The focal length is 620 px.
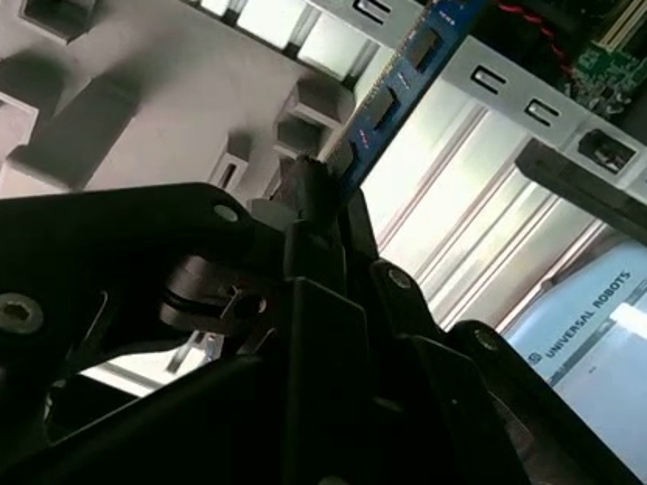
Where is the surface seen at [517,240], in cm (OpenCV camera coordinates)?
(13.1, -0.2, 43.0)

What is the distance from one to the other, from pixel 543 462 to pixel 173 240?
74 mm

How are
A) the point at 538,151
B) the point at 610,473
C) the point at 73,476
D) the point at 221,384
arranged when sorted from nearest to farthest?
the point at 73,476, the point at 221,384, the point at 610,473, the point at 538,151

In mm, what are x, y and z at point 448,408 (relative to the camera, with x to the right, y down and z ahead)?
(18, 24, 90)

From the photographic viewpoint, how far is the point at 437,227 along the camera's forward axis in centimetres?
42.3

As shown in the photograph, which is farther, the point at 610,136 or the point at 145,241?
the point at 610,136

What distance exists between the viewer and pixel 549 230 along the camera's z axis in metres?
0.427

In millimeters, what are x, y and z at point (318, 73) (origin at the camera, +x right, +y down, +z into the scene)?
(-4, -99, 363)

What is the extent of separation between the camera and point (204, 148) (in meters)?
0.379

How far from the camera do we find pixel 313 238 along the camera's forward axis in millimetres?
127

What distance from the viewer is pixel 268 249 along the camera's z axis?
120mm

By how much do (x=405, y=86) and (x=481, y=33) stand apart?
0.074 meters

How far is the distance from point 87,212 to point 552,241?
1.273 ft

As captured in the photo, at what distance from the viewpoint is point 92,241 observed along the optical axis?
9.0 centimetres

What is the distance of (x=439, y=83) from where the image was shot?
37.1 centimetres

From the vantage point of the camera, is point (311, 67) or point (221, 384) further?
point (311, 67)

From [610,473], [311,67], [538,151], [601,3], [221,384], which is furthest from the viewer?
[311,67]

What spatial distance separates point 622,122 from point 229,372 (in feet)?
1.154

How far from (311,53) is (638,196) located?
202mm

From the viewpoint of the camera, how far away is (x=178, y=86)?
1.175ft

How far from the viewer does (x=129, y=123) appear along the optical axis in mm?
367

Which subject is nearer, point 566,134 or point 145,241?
point 145,241

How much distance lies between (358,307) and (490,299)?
0.371 m
